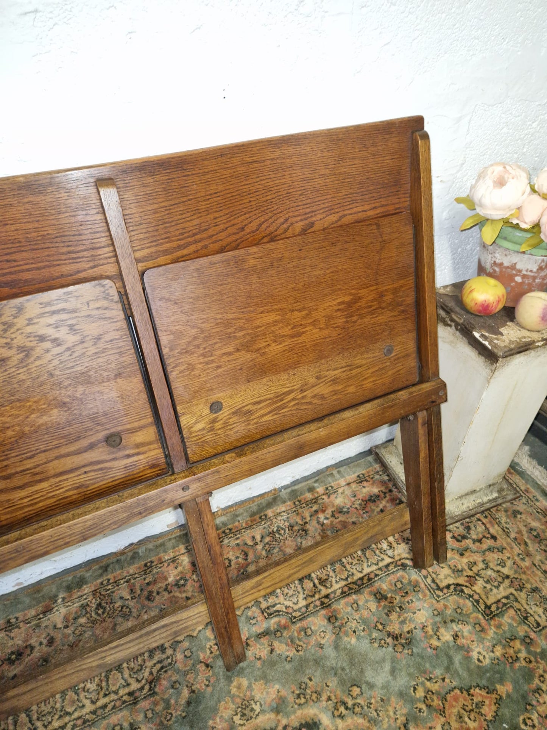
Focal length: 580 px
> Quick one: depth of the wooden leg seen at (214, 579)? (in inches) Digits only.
36.6
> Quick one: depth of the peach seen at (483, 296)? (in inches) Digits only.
41.3
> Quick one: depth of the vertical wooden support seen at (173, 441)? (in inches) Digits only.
32.4
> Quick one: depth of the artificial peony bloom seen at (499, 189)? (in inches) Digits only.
37.8
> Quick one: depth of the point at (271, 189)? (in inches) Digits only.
31.7
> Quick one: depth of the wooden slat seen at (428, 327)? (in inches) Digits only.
36.8
